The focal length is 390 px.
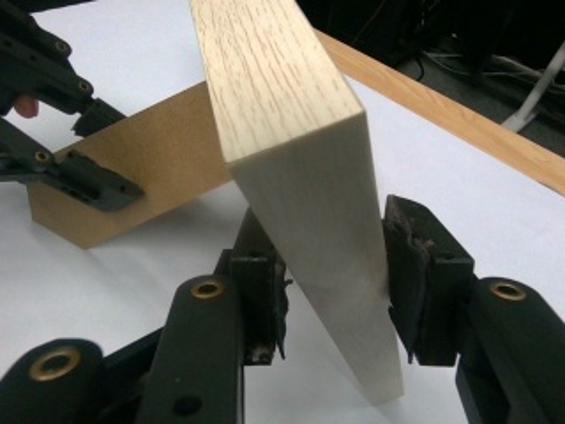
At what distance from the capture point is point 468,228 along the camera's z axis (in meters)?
0.30

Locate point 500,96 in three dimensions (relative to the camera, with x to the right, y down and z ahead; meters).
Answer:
(0.968, -0.513, 1.659)

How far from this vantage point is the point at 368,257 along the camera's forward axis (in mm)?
76

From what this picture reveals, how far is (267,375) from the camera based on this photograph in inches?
8.26

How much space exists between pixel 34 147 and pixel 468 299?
17.9 cm

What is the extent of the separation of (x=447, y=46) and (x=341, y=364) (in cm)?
194.0

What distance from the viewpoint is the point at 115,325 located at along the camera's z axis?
0.725 feet

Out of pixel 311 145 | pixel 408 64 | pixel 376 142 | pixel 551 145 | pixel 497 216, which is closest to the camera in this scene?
pixel 311 145

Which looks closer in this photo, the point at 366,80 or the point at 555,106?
the point at 366,80

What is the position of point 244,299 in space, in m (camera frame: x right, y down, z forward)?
(-0.007, 0.017, 0.075)

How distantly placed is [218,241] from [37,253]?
11.2cm

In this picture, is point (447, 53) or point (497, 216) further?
point (447, 53)

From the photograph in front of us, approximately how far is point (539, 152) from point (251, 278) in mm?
444

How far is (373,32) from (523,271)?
4.644 feet

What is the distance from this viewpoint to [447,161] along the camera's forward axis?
34.9 cm

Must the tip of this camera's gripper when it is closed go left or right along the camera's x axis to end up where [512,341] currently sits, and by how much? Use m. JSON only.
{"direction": "right", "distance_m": 0.022}

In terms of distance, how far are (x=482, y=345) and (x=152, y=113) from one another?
0.544 ft

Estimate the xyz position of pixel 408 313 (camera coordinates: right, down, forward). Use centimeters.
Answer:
(2.7, 2.2, 8.2)

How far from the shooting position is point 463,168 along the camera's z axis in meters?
0.34

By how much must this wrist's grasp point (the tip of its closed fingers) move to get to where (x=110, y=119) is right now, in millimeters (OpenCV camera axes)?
(-108, -58, 104)

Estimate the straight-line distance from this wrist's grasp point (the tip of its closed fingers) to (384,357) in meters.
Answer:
0.07

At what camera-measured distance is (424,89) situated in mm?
470

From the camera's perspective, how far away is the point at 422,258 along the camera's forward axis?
0.07 metres

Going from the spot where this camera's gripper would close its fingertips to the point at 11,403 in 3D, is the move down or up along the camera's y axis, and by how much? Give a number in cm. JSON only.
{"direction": "down", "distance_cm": 1.8}

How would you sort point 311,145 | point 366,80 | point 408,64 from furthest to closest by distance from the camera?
point 408,64 > point 366,80 > point 311,145

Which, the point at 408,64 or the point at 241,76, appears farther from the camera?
the point at 408,64

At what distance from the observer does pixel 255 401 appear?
0.657 ft
